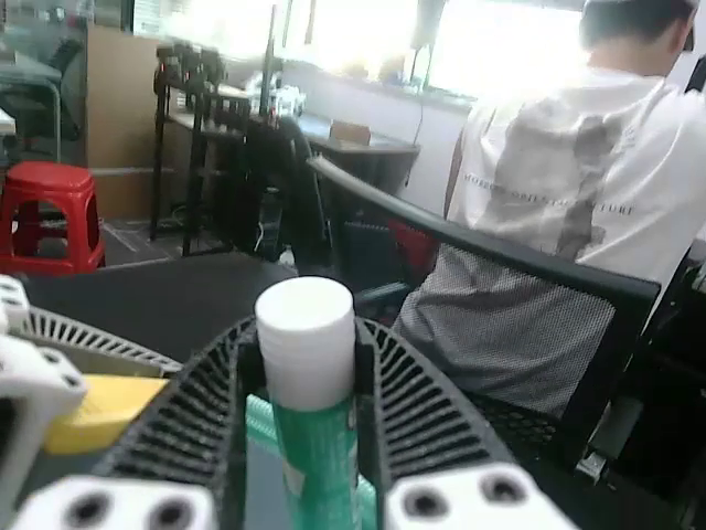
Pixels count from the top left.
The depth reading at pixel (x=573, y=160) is 69.2cm.
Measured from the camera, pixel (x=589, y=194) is 67.9cm away.
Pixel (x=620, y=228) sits 64.9cm from the camera.
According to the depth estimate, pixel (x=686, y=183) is 61.6cm from the camera.
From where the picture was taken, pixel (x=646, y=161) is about 63.3cm away.
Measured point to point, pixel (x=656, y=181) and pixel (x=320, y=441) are 64.1cm apart.
